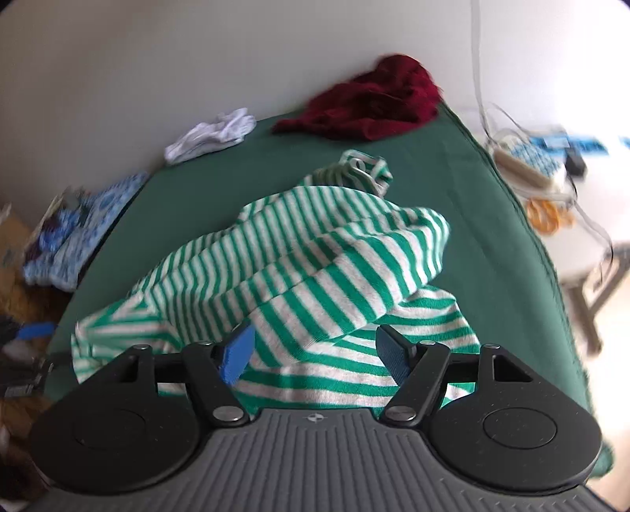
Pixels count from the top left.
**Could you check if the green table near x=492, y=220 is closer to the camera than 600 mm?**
yes

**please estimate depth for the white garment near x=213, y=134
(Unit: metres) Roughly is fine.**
about 0.64 m

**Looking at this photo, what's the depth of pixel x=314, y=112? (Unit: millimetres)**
about 608 mm

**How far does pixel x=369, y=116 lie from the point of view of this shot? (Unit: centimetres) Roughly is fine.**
about 50 cm

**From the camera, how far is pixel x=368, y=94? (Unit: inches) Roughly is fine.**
about 20 in

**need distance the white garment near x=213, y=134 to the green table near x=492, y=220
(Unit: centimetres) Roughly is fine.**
about 62 cm

